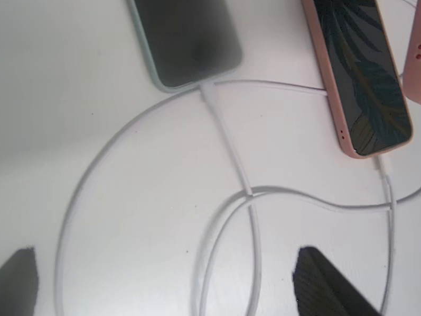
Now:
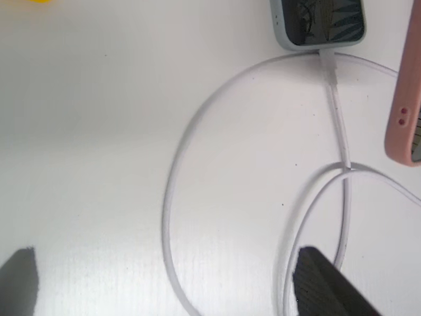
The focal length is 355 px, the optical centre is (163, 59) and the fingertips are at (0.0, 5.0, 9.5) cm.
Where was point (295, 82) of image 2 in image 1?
[181, 123]
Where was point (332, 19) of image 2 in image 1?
[206, 52]
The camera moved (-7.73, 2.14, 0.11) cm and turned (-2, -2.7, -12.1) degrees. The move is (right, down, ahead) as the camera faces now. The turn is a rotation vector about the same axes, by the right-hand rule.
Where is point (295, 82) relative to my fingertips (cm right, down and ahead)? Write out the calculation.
Match in image 1: (181, 123)
Lens distortion: small
Without the rotation = (181, 123) rotated by (2, 2.7, 12.1) degrees = (185, 115)
Parallax in x = 185 − 295 = -110 px
Pixels from centre = 185 − 163 = 22 px
Depth = (focal length × move right − pixels from centre × move ahead) / parallax = (355 × (-7.73) − 22 × 0.11) / (-110) = (-2744.15 − 2.42) / (-110) = -2746.57 / (-110) = 25.0 cm
Right of the camera = (x − centre x) × depth / focal length = (295 − 163) × 25.0 / 355 = 9.3 cm
Down from the camera = (y − centre y) × depth / focal length = (82 − 59) × 25.0 / 355 = 1.6 cm
Offset = (right, down, depth) − fingertips = (9.3, 1.6, 25.0) − (0.0, 5.0, 9.5) = (9.3, -3.4, 15.5) cm
Would closing now pinch that exact spot? no
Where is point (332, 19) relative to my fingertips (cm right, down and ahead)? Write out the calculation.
Match in image 1: (206, 52)
Lens distortion: small
Without the rotation = (206, 52) rotated by (2, 2.7, 12.1) degrees = (225, 51)
Parallax in x = 225 − 332 = -107 px
Pixels from centre = 225 − 163 = 62 px
Depth = (focal length × move right − pixels from centre × move ahead) / parallax = (355 × (-7.73) − 62 × 0.11) / (-107) = (-2744.15 − 6.82) / (-107) = -2750.97 / (-107) = 25.7 cm
Right of the camera ≈ 12.2 cm
Down from the camera ≈ -2.7 cm
Offset = (right, down, depth) − fingertips = (12.2, -2.7, 25.7) − (0.0, 5.0, 9.5) = (12.2, -7.7, 16.2) cm
Would closing now pinch that exact spot? no
